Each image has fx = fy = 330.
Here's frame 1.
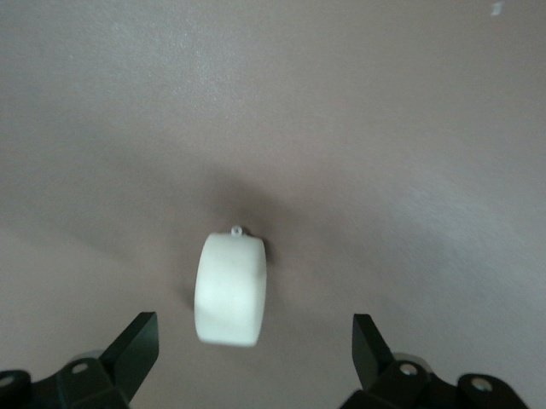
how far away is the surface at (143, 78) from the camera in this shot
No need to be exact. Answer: 18 centimeters
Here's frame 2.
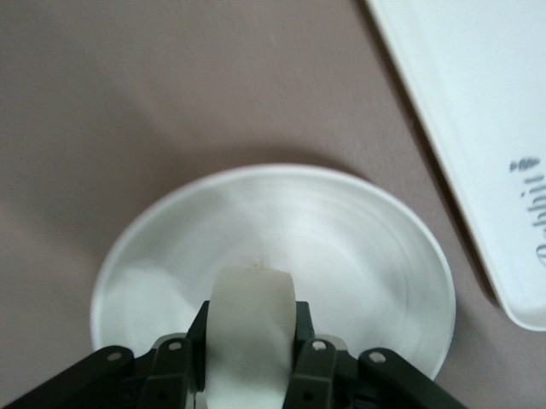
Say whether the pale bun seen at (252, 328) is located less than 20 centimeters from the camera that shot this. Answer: yep
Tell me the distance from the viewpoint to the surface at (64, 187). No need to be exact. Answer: 17 centimeters
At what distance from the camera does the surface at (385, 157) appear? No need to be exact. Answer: 18 centimeters
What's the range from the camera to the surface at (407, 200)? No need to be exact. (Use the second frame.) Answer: 18 centimeters
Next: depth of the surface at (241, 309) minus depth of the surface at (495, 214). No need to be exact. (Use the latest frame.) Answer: -7 centimeters
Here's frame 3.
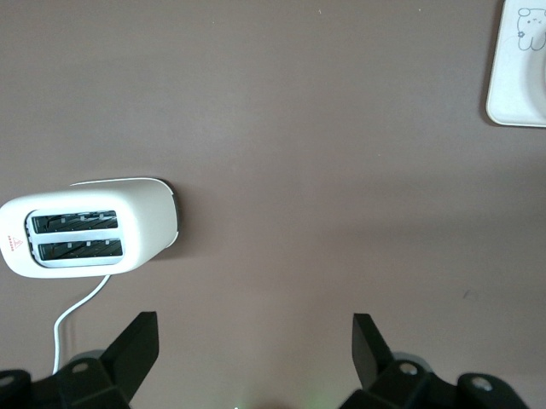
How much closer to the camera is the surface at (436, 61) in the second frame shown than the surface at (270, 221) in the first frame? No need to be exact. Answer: 4 centimeters
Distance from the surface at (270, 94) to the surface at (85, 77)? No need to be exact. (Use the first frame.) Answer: 10 centimeters
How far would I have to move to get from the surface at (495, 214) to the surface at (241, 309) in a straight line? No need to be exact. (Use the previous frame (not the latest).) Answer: 16 centimeters
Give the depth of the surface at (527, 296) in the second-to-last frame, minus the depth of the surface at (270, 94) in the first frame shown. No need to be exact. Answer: 3 centimeters
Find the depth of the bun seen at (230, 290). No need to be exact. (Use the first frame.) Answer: 17 centimeters
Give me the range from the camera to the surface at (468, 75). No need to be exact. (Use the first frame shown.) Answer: 18 centimeters
